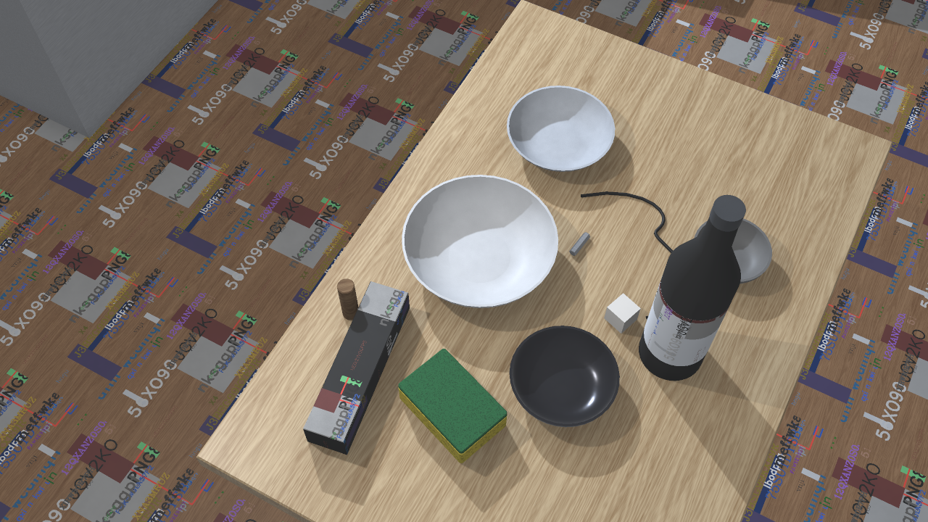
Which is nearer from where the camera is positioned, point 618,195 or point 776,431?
point 776,431

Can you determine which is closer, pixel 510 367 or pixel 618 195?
pixel 510 367

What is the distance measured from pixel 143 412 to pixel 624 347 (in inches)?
47.00

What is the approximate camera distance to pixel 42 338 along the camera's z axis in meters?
2.096

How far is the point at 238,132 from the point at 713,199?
1.407m

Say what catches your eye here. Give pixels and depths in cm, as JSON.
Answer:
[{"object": "cylinder", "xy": [347, 298], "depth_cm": 115.3}, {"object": "bowl", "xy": [564, 376], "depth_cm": 115.8}]

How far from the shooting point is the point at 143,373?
2.055m

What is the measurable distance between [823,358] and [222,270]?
1294mm

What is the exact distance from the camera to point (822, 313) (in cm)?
120.8

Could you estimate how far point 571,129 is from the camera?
4.423 ft

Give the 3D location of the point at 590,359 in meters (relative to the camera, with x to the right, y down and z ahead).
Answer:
(0.148, 0.115, 1.163)

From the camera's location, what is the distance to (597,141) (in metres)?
1.328

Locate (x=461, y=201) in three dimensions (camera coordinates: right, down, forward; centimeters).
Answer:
(-0.3, -7.5, 126.7)

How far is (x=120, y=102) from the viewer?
2.417m

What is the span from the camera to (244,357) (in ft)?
6.806

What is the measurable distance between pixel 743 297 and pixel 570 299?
21.1 cm

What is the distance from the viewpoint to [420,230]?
1.241m
